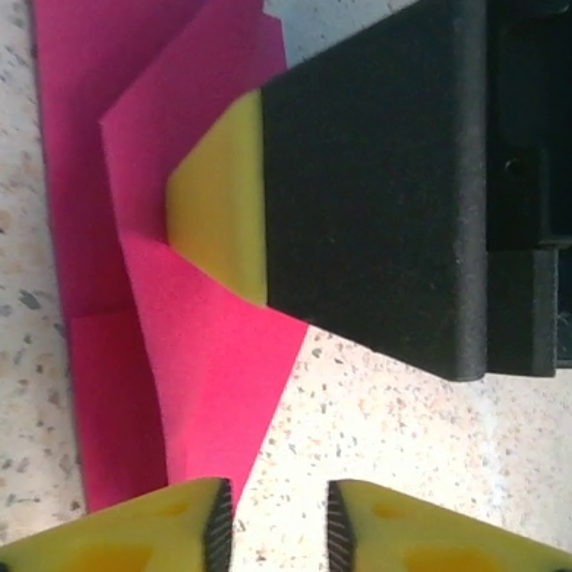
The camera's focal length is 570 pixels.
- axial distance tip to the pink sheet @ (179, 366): 5 cm
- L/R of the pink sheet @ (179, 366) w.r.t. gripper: left
